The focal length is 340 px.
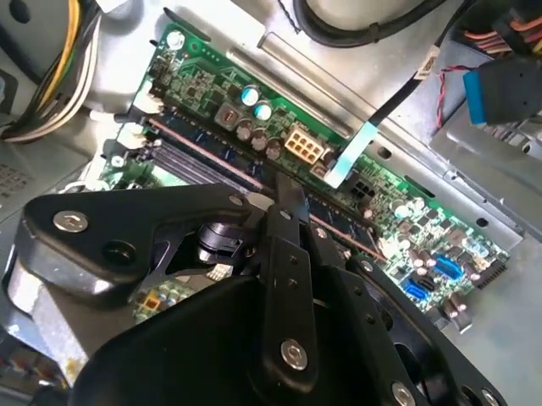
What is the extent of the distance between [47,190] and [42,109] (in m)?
0.043

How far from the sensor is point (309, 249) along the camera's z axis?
0.117m

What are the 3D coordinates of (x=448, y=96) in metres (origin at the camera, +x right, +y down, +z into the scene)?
(0.098, -0.058, 0.183)

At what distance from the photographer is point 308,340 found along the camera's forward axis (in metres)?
0.067

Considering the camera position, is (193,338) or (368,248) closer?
(193,338)

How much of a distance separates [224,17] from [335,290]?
13.7 centimetres

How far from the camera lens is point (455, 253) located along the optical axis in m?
0.214

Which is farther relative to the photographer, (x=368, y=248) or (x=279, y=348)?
(x=368, y=248)

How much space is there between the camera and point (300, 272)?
0.089 metres

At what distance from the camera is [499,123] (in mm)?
128

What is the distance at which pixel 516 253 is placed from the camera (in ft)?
0.714

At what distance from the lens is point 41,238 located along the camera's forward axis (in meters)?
0.063

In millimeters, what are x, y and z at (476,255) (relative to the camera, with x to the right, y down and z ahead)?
(133, 35, 215)

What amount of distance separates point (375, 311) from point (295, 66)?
13.6 centimetres

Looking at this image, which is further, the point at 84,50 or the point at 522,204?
the point at 84,50

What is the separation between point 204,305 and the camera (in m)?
0.074

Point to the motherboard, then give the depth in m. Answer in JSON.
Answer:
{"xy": [406, 212], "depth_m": 0.194}
